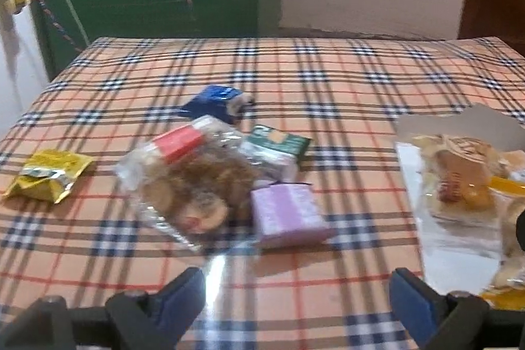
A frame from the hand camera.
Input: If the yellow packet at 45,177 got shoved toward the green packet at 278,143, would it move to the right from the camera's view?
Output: yes
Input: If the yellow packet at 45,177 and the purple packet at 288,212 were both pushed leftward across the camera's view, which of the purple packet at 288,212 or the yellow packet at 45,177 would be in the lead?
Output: the yellow packet
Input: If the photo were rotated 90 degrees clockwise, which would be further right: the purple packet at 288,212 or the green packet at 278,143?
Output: the green packet
